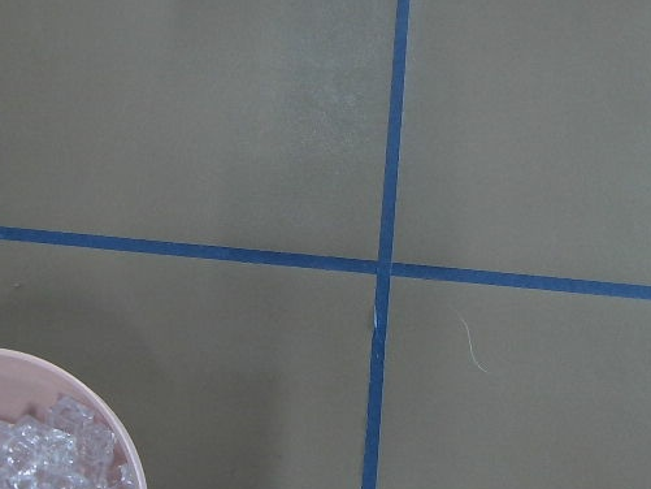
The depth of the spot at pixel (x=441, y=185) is 46.8 cm.
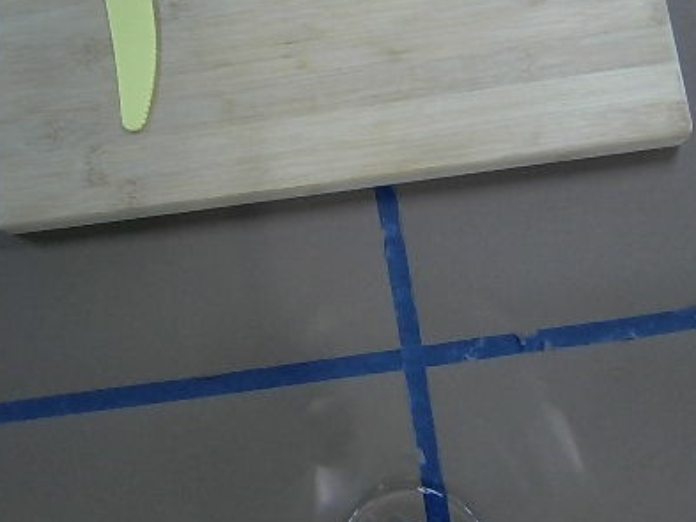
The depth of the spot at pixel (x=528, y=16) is 39.1 cm.
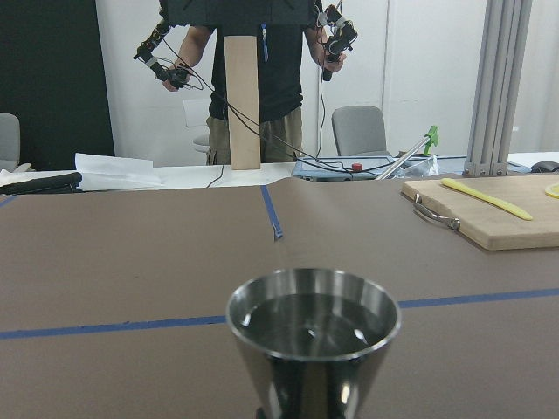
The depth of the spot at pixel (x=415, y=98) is 257.2 cm.
